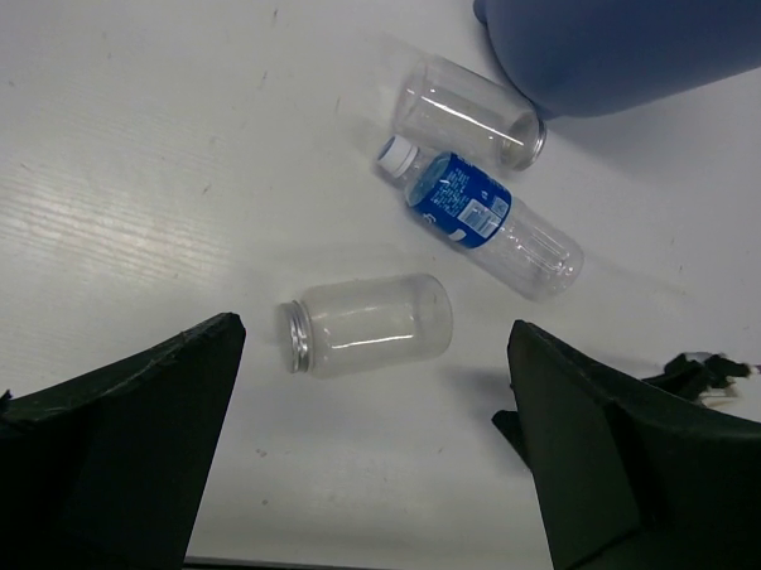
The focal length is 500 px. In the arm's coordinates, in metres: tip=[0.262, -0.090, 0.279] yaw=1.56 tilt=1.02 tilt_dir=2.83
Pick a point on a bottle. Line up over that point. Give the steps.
Bottle: pixel (499, 232)
Spot straight below the gripper: (239, 313)
Offset right in the image ≈ 0.203 m
Offset up in the image ≈ 0.070 m
Image right, in the arm's axes = (cos(yaw), sin(yaw)) = (cos(1.56), sin(1.56)) = (0.011, 1.000)
Image up, in the arm's axes = (-sin(yaw), cos(yaw)) = (-1.000, 0.011)
Move = offset right × image right + offset up × image up = 0.203 × (0.011, 1.000) + 0.070 × (-1.000, 0.011) = (-0.068, 0.204) m
Target = tip + move = (0.262, -0.090) + (-0.068, 0.204) = (0.194, 0.114) m
Length of the move = √((-0.068)² + 0.204²) = 0.215 m
Already lined up (within 0.02 m)? 0.215 ≥ 0.02, so no
